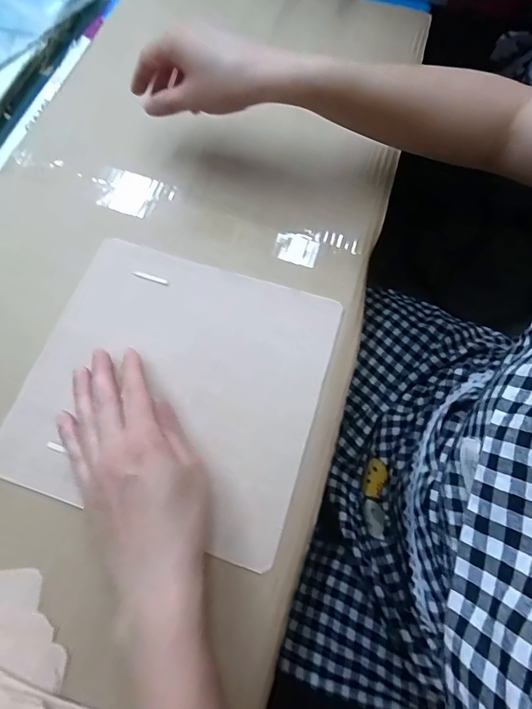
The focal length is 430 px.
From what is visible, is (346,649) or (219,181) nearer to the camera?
(219,181)

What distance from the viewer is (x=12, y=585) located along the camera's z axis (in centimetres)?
31.8

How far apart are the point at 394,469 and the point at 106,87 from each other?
50.7 cm

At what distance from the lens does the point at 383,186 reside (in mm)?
369

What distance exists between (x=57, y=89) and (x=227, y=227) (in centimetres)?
25.3

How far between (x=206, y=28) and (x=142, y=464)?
29.8cm

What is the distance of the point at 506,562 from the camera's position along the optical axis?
23.6 cm

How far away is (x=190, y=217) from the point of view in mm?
376

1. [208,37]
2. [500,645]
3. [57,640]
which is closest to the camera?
[500,645]

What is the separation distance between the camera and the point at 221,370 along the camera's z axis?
13.71 inches

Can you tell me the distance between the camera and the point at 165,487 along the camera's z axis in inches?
10.81

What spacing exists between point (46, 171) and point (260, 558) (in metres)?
0.37

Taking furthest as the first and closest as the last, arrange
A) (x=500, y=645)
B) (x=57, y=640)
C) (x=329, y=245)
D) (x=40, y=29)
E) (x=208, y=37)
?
(x=40, y=29), (x=329, y=245), (x=57, y=640), (x=208, y=37), (x=500, y=645)

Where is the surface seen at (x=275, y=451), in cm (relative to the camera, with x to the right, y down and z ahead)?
(0.9, 6.2, 33.2)

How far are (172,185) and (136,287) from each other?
10.6 cm

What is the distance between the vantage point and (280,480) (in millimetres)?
326

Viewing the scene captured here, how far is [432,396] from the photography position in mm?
489

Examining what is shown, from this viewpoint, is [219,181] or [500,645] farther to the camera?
[219,181]

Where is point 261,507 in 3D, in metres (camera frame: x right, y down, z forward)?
(-0.001, 0.096, 0.321)

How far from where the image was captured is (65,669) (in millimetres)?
307

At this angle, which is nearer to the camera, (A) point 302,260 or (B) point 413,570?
(A) point 302,260

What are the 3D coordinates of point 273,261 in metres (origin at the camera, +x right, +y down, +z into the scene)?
(0.008, -0.085, 0.361)
